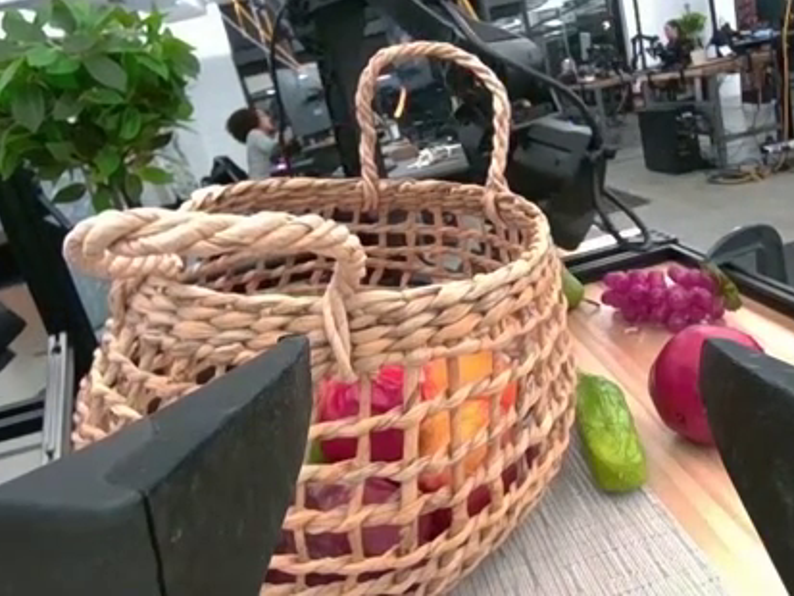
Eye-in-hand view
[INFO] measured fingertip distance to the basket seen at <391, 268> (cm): 39.6
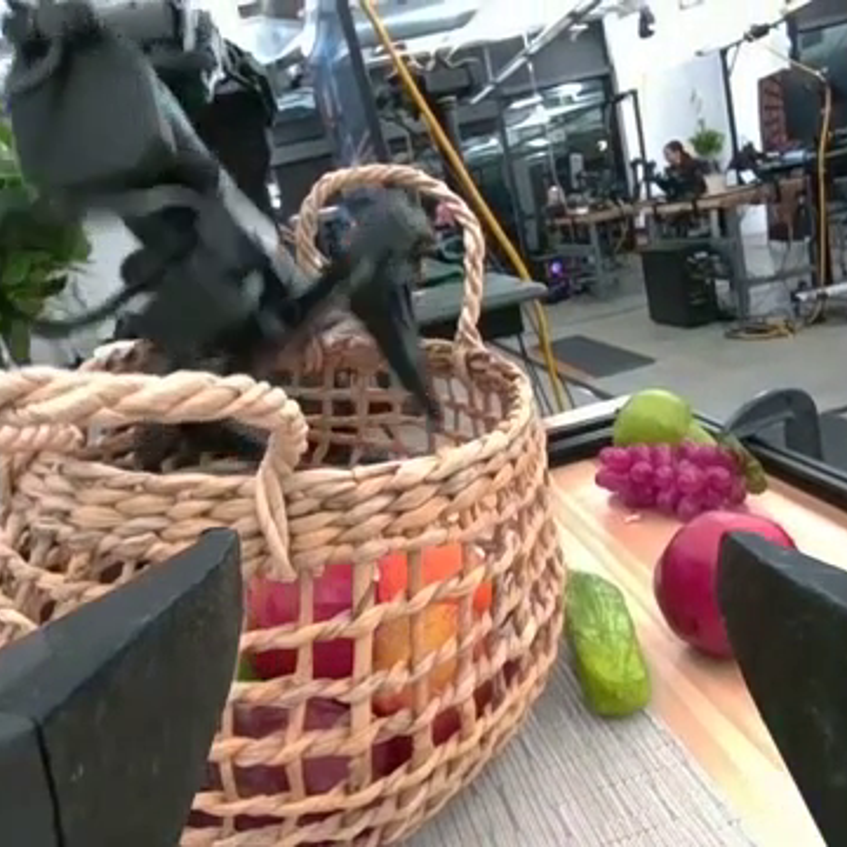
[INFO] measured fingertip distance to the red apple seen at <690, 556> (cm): 34.3
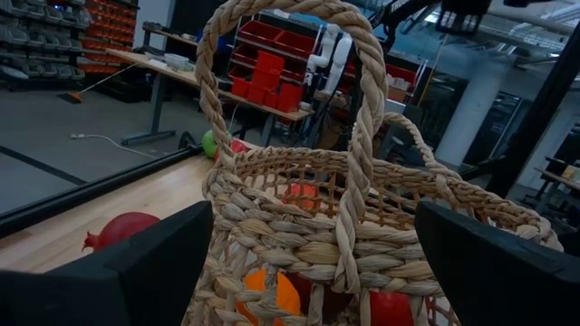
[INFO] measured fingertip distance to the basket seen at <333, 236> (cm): 3.2
